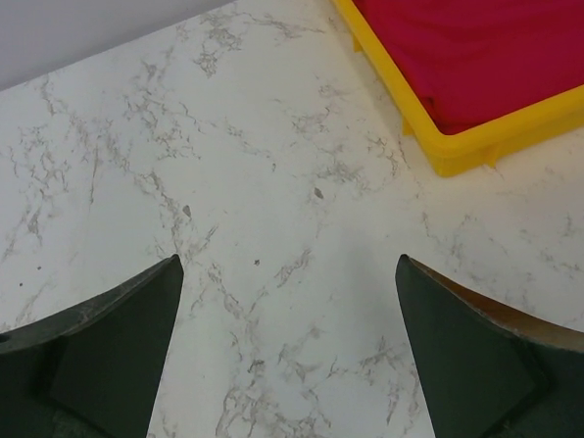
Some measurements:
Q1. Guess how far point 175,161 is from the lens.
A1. About 40.3cm.

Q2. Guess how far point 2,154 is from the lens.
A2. About 49.2cm.

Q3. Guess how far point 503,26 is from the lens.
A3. About 31.6cm.

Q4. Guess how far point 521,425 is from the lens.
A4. About 7.0cm.

